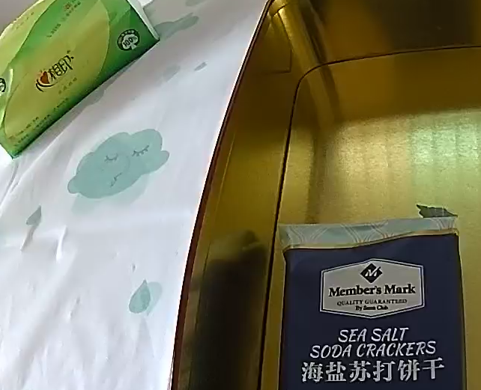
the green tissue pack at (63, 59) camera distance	29 cm
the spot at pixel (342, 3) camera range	18 cm
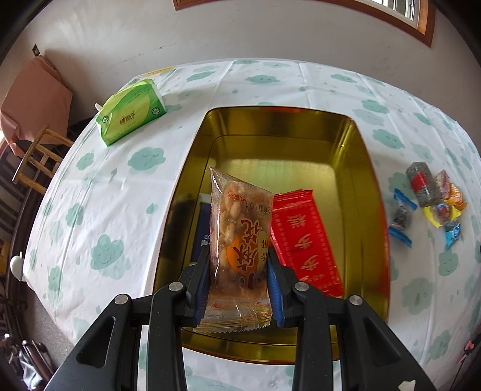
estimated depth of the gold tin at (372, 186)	14 cm
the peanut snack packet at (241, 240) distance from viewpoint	10 cm
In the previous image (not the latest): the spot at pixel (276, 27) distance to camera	18 cm
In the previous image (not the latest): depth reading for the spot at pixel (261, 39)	17 cm
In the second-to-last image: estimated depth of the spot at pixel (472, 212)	14 cm
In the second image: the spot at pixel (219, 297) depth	10 cm
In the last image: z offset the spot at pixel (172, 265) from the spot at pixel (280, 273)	5 cm
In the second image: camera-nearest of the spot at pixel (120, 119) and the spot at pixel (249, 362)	the spot at pixel (249, 362)
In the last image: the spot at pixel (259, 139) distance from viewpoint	23 cm
